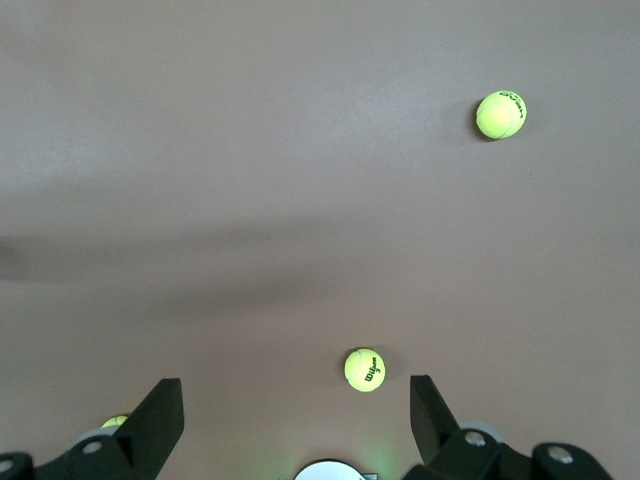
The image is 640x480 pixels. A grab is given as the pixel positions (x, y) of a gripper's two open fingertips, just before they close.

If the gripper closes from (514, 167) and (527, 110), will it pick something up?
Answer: No

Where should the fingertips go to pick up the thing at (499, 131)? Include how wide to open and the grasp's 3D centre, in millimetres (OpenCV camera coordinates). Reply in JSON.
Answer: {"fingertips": [[493, 86], [503, 144]], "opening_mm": 85, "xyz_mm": [258, -184, 564]}

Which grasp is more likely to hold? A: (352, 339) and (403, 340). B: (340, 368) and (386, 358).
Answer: B

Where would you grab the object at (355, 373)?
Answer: [[339, 369], [389, 363]]

